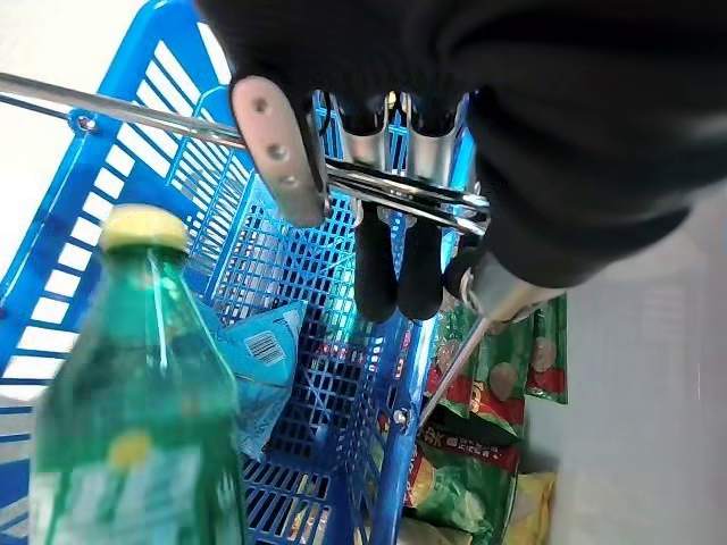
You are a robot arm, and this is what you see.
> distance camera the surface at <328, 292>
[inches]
Approximately 18.3 inches
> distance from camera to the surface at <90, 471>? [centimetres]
Approximately 8.5 centimetres
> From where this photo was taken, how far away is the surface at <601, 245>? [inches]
Approximately 2.5 inches
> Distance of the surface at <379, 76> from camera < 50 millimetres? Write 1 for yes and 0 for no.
0
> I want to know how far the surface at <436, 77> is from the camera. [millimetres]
Approximately 63 millimetres
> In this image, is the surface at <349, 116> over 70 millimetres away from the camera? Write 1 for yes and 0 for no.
1
